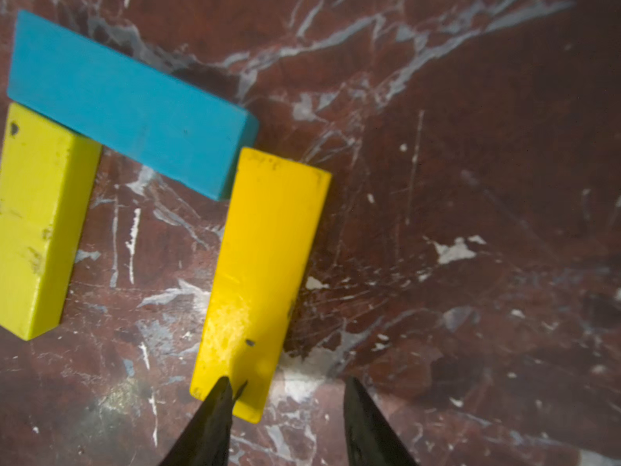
Any idea how wide the blue block near <130, 106> is, in inches? Number only.
Answer:
1.1
Looking at this photo, what's the depth of the blue block near <130, 106>, in inches? Number only.
Answer:
3.6
How far away does the yellow side block near <263, 277> sit from the point where this was shot, in inches? Number only.
Answer:
3.6
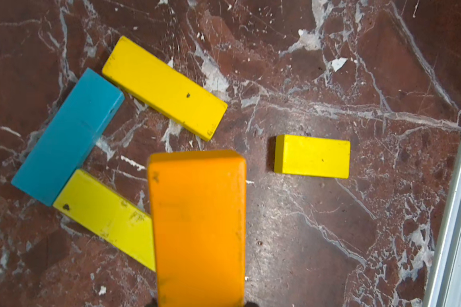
Looking at this photo, what's the depth of the orange block near <199, 225>, in inches? Number only.
Answer:
3.1
How far away does the blue block near <68, 138> sit from the point where this was shot, in inches? Number only.
Answer:
7.3
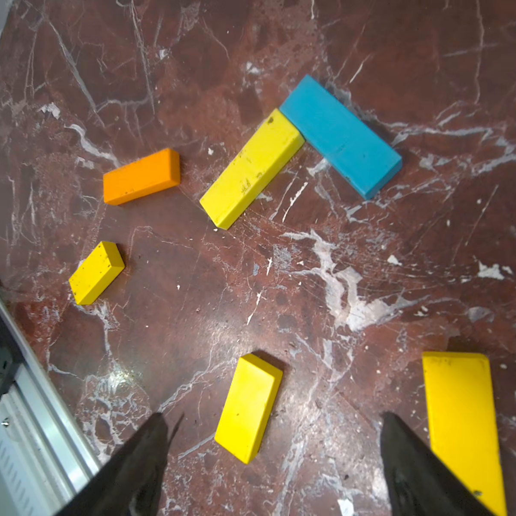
Looking at this photo, what's the depth of the yellow block, in inches? Number only.
Answer:
8.5
